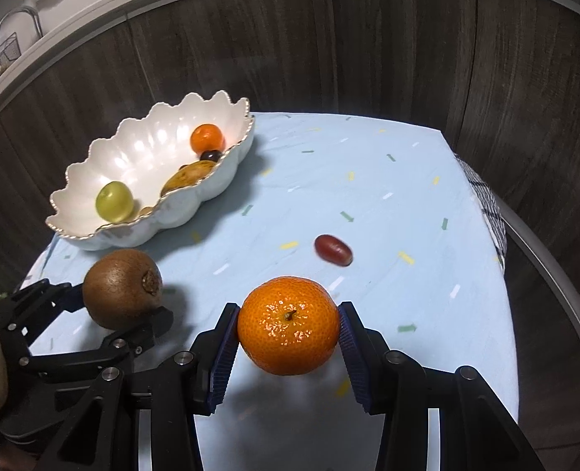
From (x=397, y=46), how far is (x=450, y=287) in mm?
419

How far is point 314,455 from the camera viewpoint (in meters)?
0.11

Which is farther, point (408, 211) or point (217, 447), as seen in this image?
point (408, 211)

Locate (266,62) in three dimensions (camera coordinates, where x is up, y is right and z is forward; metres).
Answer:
(0.396, -0.053, 0.492)

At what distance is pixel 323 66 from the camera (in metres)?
0.54

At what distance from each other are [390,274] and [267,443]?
0.15m

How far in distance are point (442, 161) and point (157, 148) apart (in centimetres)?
40.7

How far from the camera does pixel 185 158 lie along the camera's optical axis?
33.6cm

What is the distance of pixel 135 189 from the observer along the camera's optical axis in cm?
30.6

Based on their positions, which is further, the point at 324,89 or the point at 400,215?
the point at 324,89

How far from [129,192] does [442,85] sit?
46.4 centimetres

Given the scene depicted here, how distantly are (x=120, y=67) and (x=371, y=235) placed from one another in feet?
1.87

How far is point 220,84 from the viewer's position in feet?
1.62

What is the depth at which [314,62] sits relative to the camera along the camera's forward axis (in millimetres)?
527

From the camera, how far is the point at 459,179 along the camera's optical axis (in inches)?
9.42

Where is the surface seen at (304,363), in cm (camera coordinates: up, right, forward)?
(-5.2, 0.6, 9.6)

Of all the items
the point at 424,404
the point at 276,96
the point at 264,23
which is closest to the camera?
the point at 424,404

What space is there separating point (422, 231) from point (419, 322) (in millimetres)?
87

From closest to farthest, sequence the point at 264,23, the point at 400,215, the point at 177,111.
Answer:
the point at 400,215
the point at 177,111
the point at 264,23

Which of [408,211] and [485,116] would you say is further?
[485,116]

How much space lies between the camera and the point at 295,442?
0.394 feet

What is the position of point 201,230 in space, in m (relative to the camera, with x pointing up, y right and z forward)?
(0.005, -0.088, 0.247)

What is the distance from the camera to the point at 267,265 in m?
0.21
